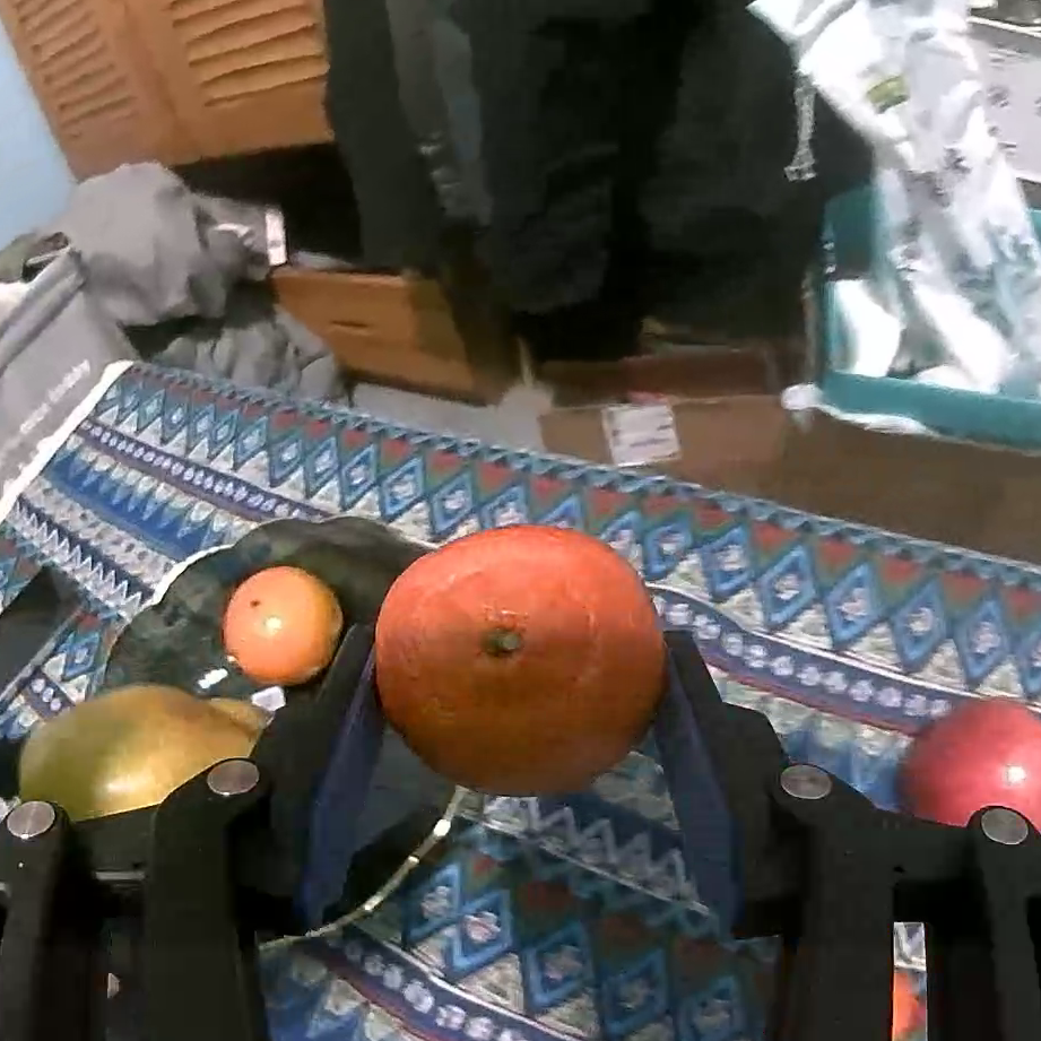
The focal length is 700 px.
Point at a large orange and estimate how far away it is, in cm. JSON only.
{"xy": [518, 643], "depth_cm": 9.3}
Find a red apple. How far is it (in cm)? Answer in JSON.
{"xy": [988, 751], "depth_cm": 20.7}
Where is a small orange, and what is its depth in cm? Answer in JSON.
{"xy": [285, 618], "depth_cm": 34.9}
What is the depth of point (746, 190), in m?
0.55
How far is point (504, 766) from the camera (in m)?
0.10
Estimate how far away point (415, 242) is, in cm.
67.7
